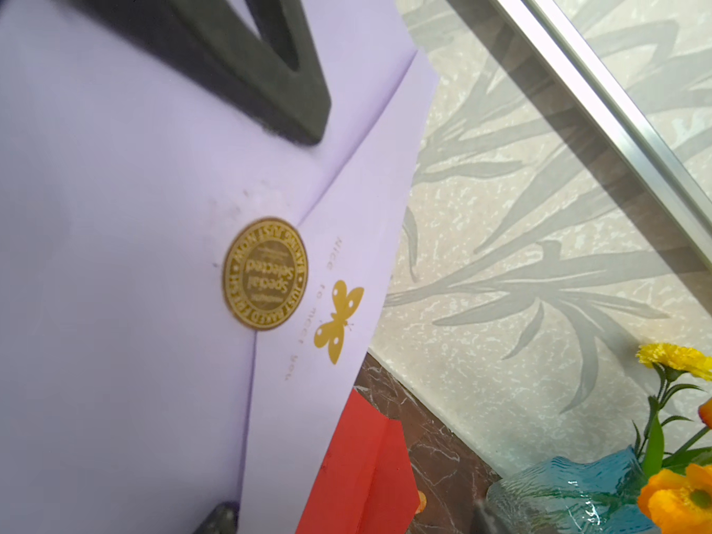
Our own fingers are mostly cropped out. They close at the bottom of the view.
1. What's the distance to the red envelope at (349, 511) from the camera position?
36.1 cm.
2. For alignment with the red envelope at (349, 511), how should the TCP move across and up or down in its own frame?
0.3 cm to the left, then 23.9 cm down.
